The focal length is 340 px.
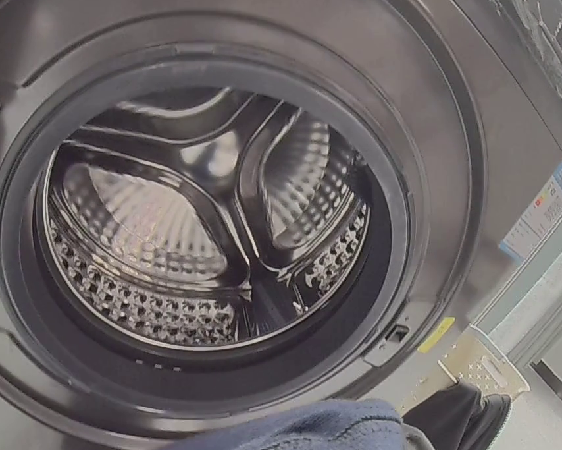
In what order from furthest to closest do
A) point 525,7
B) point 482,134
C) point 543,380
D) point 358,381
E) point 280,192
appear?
point 543,380
point 280,192
point 358,381
point 482,134
point 525,7

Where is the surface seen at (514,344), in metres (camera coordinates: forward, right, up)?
(1.488, 1.235, -0.651)

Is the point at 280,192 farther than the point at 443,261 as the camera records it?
Yes

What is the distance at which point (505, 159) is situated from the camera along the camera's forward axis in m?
0.240

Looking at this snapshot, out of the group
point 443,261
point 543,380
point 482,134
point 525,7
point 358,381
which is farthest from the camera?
point 543,380

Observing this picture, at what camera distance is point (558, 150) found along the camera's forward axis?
24.6 cm

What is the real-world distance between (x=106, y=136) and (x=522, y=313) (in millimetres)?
1927

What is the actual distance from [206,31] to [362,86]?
0.098m

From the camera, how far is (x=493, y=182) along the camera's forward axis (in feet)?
0.825

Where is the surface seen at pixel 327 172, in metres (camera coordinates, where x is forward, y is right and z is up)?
(0.565, 0.075, 0.088)

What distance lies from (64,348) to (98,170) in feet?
0.968

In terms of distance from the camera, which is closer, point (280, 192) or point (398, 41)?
point (398, 41)

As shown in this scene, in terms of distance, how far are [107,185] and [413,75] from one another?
0.448 metres

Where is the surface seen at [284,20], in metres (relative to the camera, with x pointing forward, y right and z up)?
(0.178, -0.003, 0.114)

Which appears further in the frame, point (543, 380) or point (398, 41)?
point (543, 380)

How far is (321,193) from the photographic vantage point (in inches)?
22.91

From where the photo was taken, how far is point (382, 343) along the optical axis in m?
0.332

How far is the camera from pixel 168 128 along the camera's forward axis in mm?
458

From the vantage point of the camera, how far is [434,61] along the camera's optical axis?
7.75 inches

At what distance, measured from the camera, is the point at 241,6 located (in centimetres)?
17.1

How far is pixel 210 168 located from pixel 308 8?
344 millimetres

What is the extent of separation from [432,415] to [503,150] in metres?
0.521

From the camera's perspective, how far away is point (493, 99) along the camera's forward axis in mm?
211
